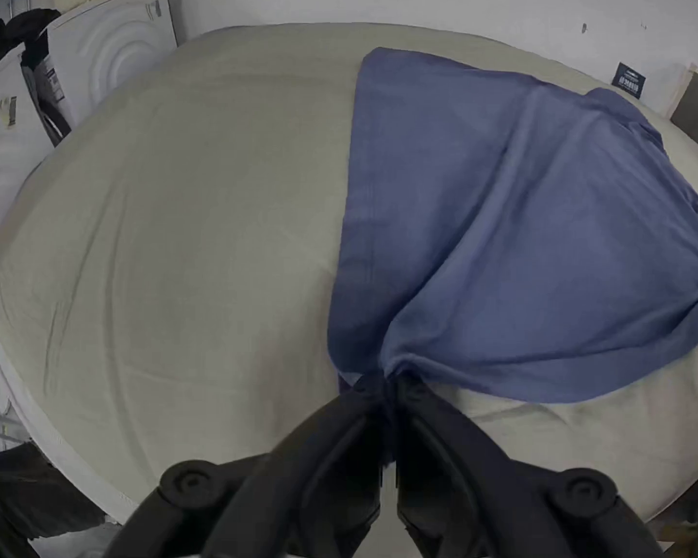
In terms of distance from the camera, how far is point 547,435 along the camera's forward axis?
10.6cm

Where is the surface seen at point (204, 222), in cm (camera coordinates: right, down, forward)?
(-11.0, -4.0, 18.9)

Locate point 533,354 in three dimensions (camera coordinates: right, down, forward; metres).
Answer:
(0.100, 0.044, 0.125)

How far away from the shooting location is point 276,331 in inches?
5.79

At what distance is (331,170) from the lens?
0.207m

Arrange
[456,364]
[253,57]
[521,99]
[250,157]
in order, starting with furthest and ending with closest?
[253,57], [521,99], [250,157], [456,364]

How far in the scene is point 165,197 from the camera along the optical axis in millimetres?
207

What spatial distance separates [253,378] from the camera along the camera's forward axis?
13.5 centimetres

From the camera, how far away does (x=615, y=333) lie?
121 millimetres

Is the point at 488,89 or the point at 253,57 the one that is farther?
the point at 253,57

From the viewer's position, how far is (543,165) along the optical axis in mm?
195

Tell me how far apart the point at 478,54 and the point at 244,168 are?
596 millimetres

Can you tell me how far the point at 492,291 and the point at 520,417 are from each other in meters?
0.074

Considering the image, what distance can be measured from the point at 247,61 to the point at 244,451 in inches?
22.14

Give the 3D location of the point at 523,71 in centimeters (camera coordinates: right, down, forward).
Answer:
(35.8, -44.7, 39.0)

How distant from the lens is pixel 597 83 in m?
0.484

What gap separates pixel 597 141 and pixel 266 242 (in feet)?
1.328

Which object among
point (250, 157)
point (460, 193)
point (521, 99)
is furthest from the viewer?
point (521, 99)

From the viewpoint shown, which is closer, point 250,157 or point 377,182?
point 377,182

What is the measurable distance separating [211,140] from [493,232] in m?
0.278

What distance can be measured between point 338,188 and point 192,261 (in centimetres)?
11.7

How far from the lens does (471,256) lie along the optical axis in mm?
149

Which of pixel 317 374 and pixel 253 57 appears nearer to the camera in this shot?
pixel 317 374
